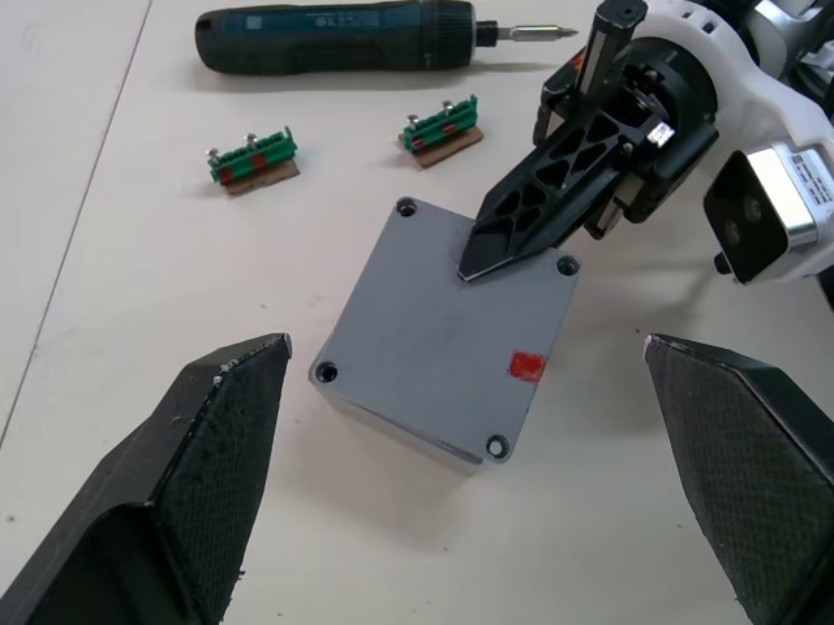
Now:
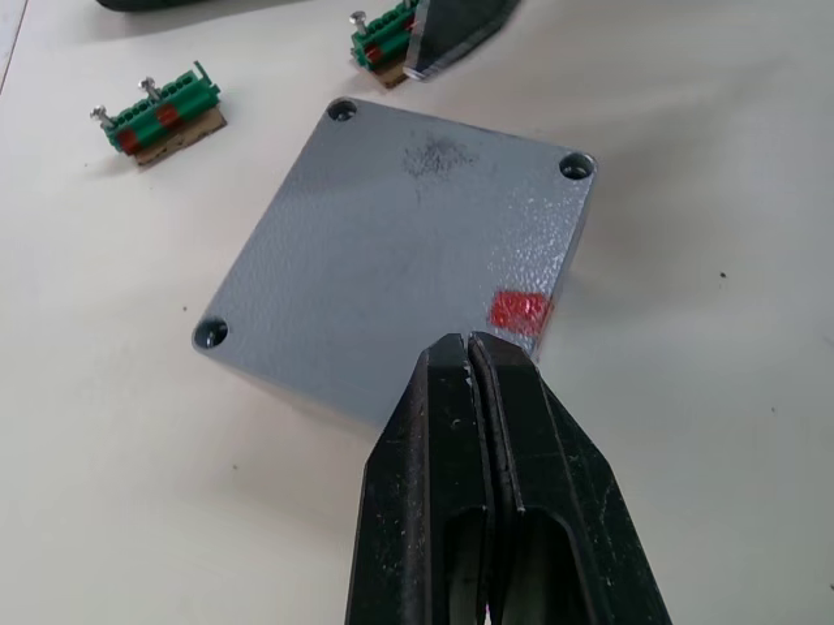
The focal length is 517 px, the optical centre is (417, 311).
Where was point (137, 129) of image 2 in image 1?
[234, 168]
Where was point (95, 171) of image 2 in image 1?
[193, 193]
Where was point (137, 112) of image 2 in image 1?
[237, 156]
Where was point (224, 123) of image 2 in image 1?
[298, 172]
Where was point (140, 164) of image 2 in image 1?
[230, 193]
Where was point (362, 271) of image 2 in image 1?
[421, 294]
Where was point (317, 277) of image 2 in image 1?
[392, 294]
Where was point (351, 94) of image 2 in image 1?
[395, 166]
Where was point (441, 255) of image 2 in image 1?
[469, 291]
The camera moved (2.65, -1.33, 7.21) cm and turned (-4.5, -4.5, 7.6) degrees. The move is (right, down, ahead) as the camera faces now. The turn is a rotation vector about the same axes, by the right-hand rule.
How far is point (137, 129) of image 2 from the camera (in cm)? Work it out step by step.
In image 1: (234, 168)
Lens distortion: small
With the camera's turn undone = (234, 168) rotated by (4.5, 4.5, -7.6) degrees = (255, 151)
Parallax in x = 255 - 137 = 118 px
Pixels from centre = 255 - 417 = -162 px
Depth = (focal length · move right - pixels from centre · move ahead) / parallax = (517 · 2.65 - (-162) · 7.21) / 118 = (1370.05 - (-1168.02)) / 118 = 2538.07 / 118 = 21.5 cm
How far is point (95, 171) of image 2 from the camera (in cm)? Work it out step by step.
In image 1: (193, 193)
Lens distortion: small
With the camera's turn undone = (193, 193) rotated by (4.5, 4.5, -7.6) degrees = (220, 182)
Parallax in x = 220 - 95 = 125 px
Pixels from centre = 220 - 417 = -197 px
Depth = (focal length · move right - pixels from centre · move ahead) / parallax = (517 · 2.65 - (-197) · 7.21) / 125 = (1370.05 - (-1420.37)) / 125 = 2790.42 / 125 = 22.3 cm
